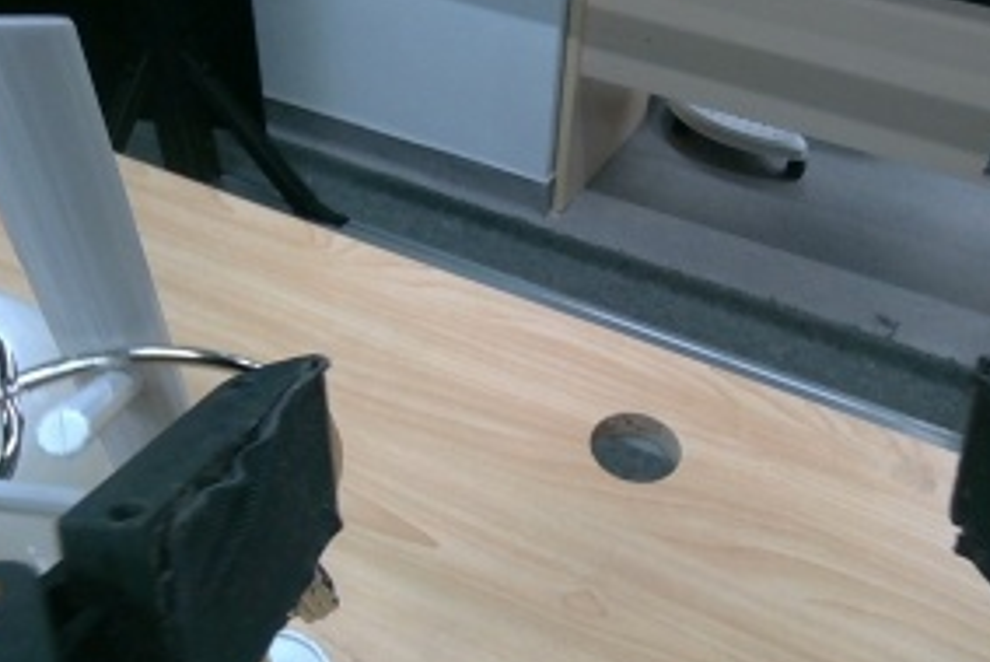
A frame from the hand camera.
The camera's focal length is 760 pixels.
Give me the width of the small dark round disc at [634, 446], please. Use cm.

Roughly 4.8 cm.

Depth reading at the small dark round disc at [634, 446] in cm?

Roughly 41.0 cm.

